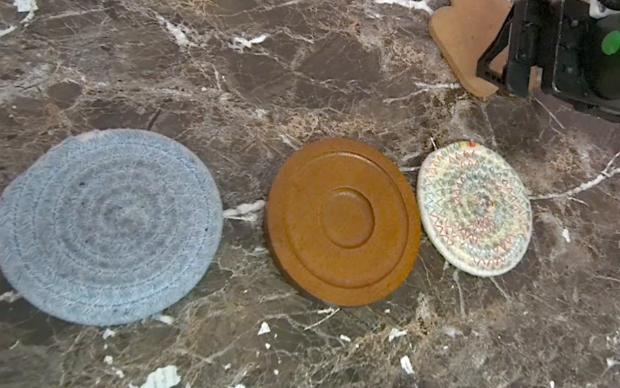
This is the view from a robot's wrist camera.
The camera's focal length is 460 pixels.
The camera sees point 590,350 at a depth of 33.9 cm.
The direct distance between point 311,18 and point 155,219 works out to 19.0 cm.
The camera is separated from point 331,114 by 34.4 cm.
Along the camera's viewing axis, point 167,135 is 30.7 cm out.
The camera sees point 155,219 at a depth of 28.2 cm.
